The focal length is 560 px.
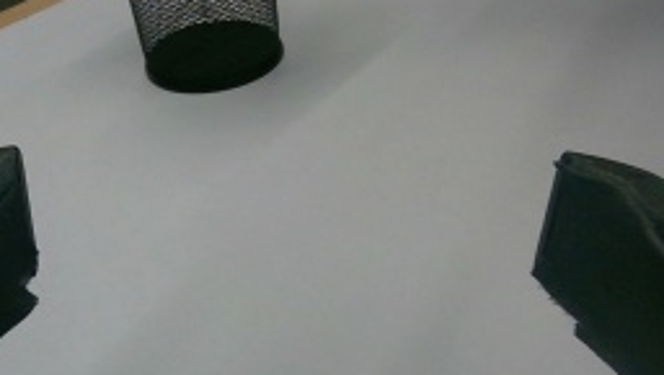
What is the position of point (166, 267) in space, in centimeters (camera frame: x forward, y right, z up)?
(20.4, -6.2, -3.0)

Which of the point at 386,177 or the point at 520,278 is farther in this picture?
the point at 386,177

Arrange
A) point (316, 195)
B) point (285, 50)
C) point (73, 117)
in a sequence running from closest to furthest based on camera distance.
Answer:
point (316, 195), point (73, 117), point (285, 50)

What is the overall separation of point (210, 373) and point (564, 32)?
28.3 centimetres

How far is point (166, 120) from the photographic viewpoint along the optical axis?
28.5 cm

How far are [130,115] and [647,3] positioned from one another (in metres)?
0.31

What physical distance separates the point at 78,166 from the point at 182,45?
0.09m

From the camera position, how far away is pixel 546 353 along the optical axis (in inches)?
6.88

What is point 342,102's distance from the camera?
29.3cm

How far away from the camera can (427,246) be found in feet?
0.69

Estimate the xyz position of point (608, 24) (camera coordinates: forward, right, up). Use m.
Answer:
(0.348, 0.156, 0.093)

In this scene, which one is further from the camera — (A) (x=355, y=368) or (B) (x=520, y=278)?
(B) (x=520, y=278)

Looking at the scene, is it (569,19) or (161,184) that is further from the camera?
(569,19)

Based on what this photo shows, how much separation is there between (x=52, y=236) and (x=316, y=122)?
0.13m

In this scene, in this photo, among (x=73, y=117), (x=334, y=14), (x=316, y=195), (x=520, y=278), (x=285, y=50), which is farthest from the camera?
(x=334, y=14)

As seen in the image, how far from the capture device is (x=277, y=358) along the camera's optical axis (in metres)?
0.17

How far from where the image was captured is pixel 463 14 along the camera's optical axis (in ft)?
1.21

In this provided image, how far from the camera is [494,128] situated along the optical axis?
269 millimetres

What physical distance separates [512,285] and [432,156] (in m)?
0.08

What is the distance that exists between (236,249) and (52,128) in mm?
148

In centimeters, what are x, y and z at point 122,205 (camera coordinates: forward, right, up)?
(23.2, -9.0, -0.8)

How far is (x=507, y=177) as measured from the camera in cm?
24.1

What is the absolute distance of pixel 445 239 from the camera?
0.21 meters
